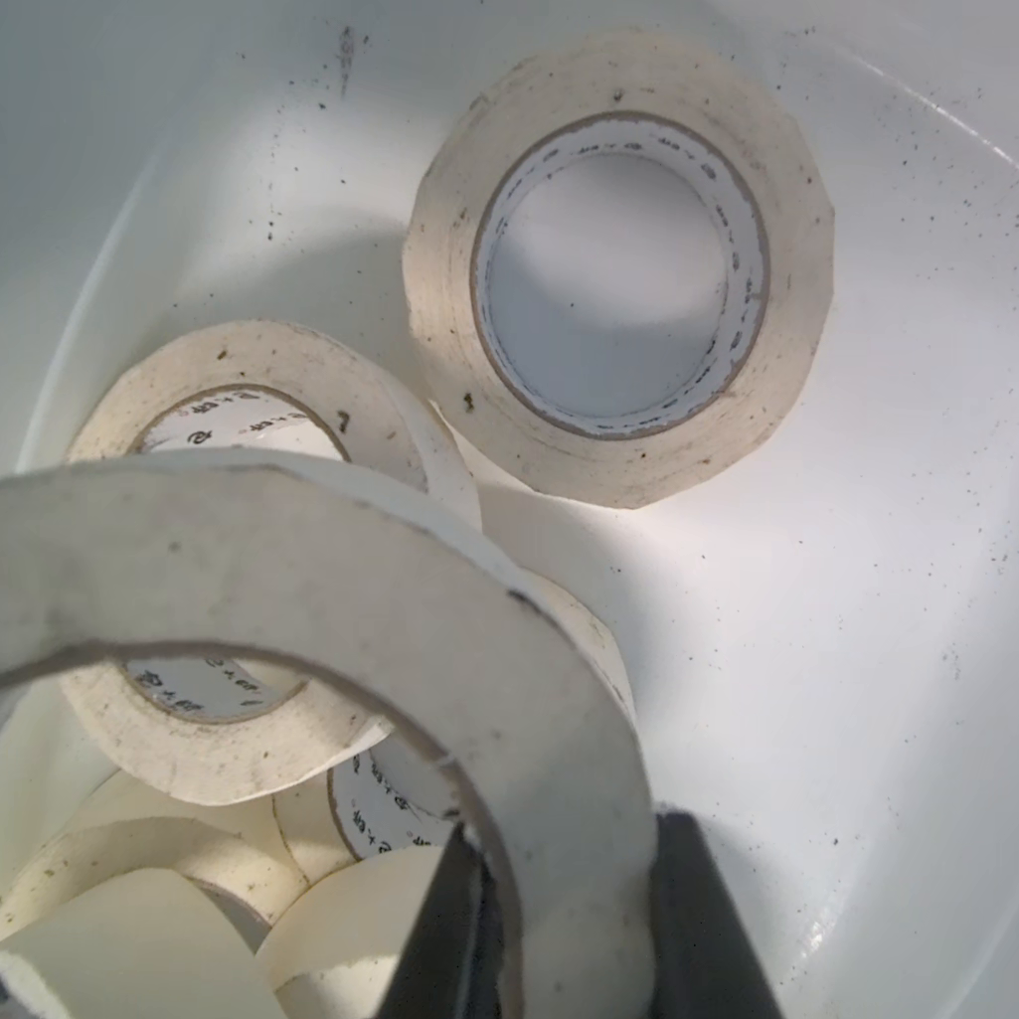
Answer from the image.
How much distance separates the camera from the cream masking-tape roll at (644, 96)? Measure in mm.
174 mm

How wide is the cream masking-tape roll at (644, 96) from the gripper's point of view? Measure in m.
0.114 m

